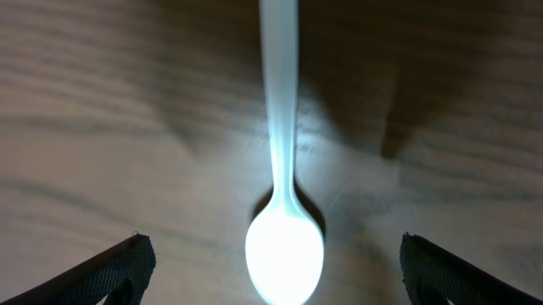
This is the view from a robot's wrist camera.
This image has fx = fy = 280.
Out of the point at (464, 51) and the point at (282, 233), the one further from the camera is the point at (282, 233).
The point at (223, 183) appears at a camera distance of 130 mm.
Between the point at (136, 102) and the point at (282, 233), the distance is 89 mm.
The point at (246, 257) is at a depth of 153 mm.
In this image, the depth of the point at (389, 285) is roughly 149 mm.
The estimated depth of the point at (522, 280) from the camera is 134 mm.
The point at (136, 102) is at a depth of 116 mm.
